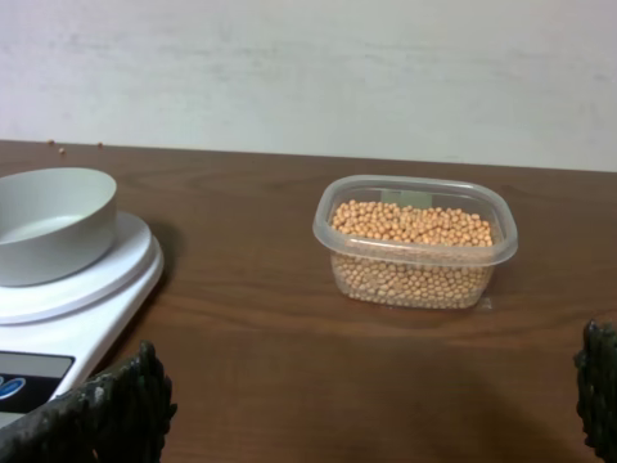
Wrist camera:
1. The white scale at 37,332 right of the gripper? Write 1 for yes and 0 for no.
0
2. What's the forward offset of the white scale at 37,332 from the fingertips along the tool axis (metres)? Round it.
0.15 metres
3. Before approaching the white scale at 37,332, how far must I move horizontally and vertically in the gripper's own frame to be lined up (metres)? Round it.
0.22 metres left, then 0.11 metres down
